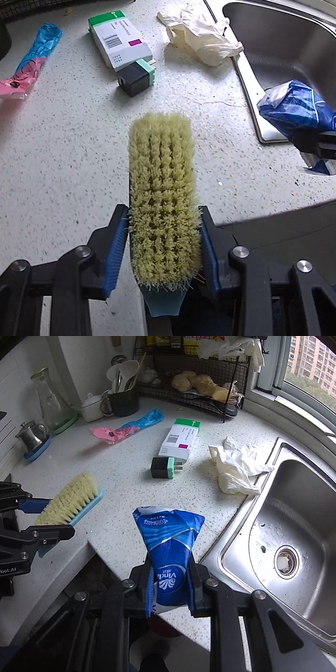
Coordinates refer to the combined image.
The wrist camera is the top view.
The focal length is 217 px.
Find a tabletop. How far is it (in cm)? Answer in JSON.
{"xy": [14, 163], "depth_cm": 22.4}
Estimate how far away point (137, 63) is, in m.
0.26
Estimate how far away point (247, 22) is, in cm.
46.2
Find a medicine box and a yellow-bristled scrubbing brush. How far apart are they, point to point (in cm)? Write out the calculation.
Medicine box: pixel (121, 42), depth: about 27.3 cm
Yellow-bristled scrubbing brush: pixel (162, 184), depth: about 10.4 cm
Difference in the image plane: about 18.1 cm
Depth difference = 27.3 - 10.4 = 16.9 cm
Distance = sqrt(difference in the image plane^2 + depth difference^2) = sqrt(18.1^2 + 16.9^2) = 24.8 cm
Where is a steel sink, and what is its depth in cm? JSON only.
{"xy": [292, 46], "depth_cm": 52.2}
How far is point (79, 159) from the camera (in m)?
0.23
